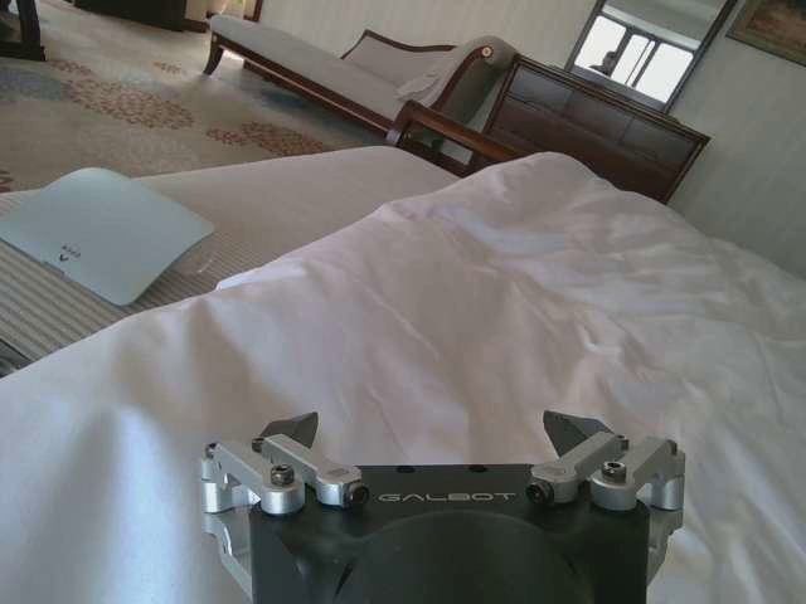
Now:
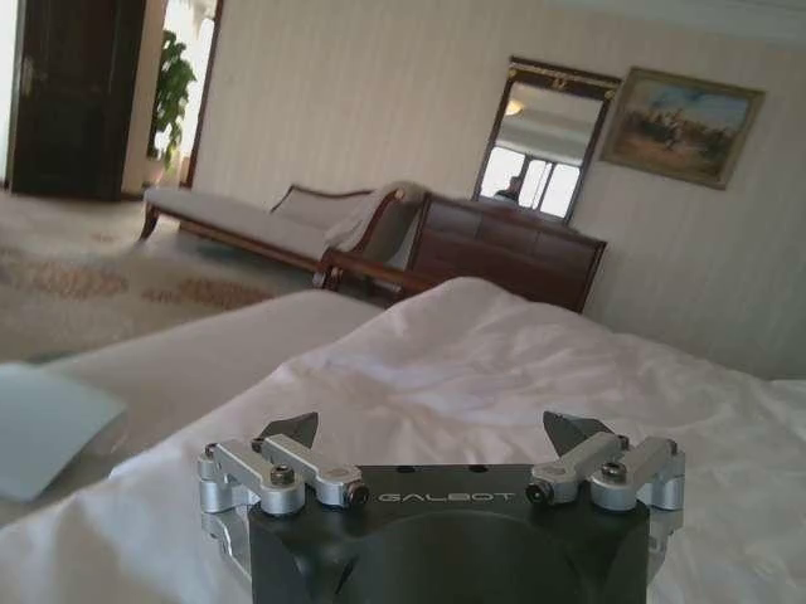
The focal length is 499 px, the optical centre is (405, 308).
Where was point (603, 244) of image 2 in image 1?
[706, 140]
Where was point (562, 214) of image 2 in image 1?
[664, 99]
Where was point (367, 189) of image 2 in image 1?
[449, 44]
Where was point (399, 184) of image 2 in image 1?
[487, 41]
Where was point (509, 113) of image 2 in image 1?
out of view
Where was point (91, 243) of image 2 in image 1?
[155, 71]
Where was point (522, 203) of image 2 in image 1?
[620, 80]
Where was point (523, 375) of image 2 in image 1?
[624, 261]
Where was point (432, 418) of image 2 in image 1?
[535, 287]
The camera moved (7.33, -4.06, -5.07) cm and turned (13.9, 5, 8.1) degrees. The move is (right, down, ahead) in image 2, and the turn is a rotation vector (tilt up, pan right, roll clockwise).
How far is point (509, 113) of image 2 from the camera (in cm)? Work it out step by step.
Match in image 1: out of view, so can't triangulate
Estimated depth ≈ 330.6 cm
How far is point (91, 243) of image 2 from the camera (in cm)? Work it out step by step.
Match in image 1: (155, 71)
Lens distortion: small
Corrected for the turn = (155, 71) rotated by (-13.9, -5, -8.1) degrees = (97, 237)
Disparity in x = 97 - 91 = 6 px, too small to triangulate
Estimated depth ≈ 294.9 cm
